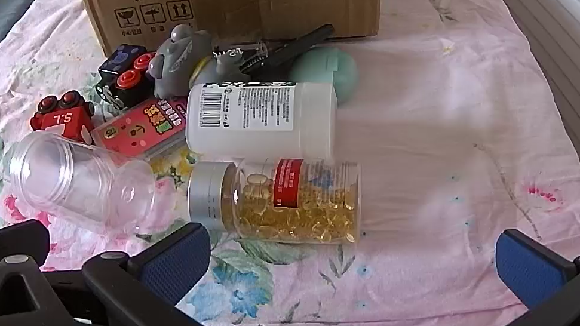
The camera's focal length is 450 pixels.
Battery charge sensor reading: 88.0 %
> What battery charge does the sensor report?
88.0 %
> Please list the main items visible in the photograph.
Bottles, small toys, a pink pack, a cardboard box
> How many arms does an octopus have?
Eight arms
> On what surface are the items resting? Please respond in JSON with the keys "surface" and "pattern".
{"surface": "cloth", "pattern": "floral"}
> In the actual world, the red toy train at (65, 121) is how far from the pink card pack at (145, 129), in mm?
62 millimetres
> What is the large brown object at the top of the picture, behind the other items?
A cardboard box
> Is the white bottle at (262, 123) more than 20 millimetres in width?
yes
